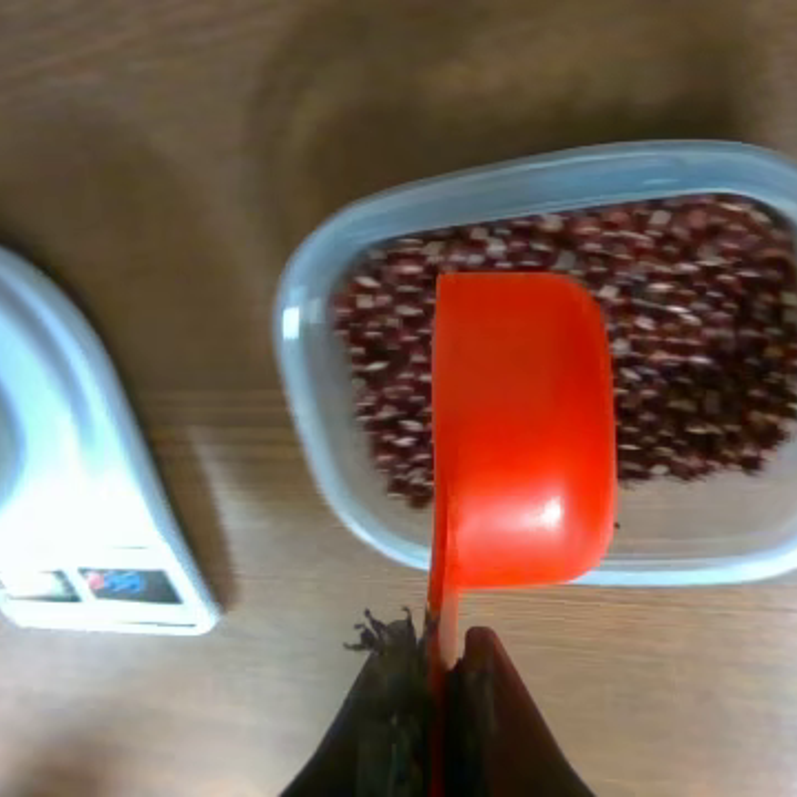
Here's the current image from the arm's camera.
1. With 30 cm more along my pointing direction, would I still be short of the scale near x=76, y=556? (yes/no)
No.
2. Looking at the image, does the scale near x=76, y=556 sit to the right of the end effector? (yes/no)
No.
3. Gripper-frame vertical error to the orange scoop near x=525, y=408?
2.5 cm up.
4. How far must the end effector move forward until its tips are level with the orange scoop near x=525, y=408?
Approximately 2.6 cm.
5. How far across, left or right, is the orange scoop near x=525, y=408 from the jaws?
1.1 cm right.
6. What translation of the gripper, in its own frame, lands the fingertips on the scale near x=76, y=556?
20.0 cm left, then 16.2 cm down, then 23.5 cm forward.
